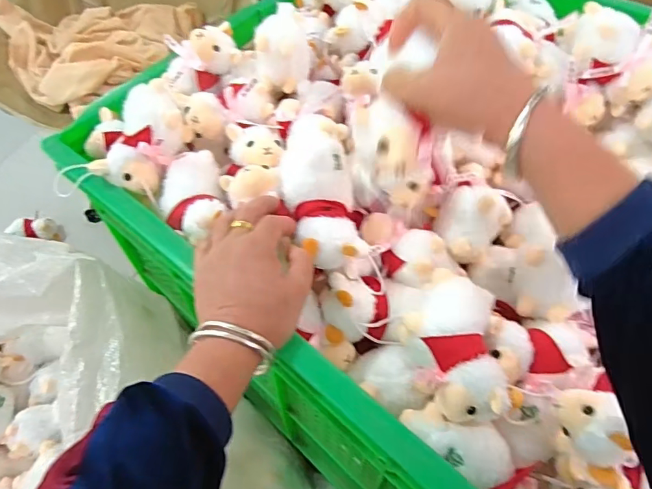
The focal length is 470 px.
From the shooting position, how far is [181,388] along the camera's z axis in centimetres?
28.6

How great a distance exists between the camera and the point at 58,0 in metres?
0.961

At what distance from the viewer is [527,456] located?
0.404m

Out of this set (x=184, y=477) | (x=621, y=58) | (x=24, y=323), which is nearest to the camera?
(x=184, y=477)

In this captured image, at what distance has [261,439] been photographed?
0.661 metres

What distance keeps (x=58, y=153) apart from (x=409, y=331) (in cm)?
42.9

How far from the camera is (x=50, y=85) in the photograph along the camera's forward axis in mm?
766

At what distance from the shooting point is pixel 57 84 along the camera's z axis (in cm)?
75.9

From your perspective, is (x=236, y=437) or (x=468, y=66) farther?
(x=236, y=437)

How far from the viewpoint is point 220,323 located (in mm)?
352

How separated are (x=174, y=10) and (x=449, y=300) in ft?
2.836

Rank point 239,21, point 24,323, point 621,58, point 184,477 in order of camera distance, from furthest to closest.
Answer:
point 239,21 → point 24,323 → point 621,58 → point 184,477

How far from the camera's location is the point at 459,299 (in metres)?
0.417

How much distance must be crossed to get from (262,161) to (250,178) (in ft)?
0.104

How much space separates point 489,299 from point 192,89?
410mm

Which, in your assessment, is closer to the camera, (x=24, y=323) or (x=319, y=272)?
(x=319, y=272)

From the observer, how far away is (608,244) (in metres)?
0.280

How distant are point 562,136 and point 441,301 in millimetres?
175

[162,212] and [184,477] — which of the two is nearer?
[184,477]

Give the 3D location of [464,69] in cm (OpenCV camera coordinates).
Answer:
(9.0, -11.5, 31.4)

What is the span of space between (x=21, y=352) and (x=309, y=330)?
54.0 cm

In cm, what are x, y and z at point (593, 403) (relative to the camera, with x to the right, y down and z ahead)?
(20.2, 12.0, 36.9)

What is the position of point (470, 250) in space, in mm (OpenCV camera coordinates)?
(148, 6, 493)
